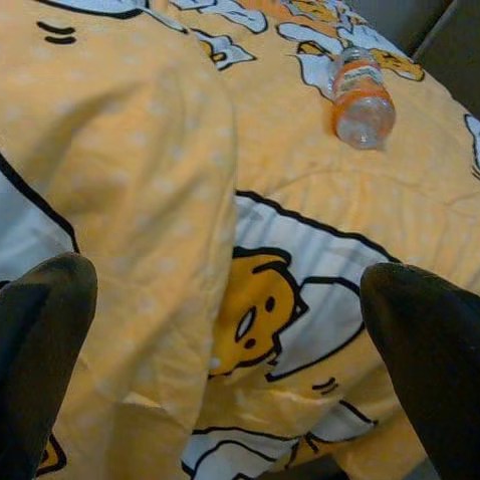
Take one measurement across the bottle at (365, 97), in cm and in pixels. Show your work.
Physical span ≈ 5.4 cm
Edges: (333, 99), (389, 96)
Span in pixels = sqrt((389 - 333)^2 + (99 - 96)^2) = 56 px
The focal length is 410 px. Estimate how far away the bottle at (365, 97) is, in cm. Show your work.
Distance = focal length * physical span / span in pixels = 410 * 5.4 / 56 = 39.5 cm
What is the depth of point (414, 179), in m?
0.41
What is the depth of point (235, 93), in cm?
37.6
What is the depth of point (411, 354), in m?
0.08
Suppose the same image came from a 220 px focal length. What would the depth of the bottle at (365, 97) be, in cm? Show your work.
Distance = focal length * physical span / span in pixels = 220 * 5.4 / 56 = 21.2 cm
